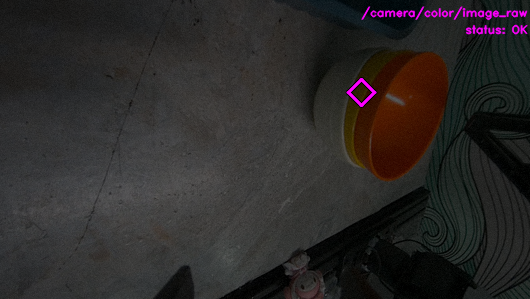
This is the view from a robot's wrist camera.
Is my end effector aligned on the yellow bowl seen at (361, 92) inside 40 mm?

No.

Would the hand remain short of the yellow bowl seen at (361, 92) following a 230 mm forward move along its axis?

No.

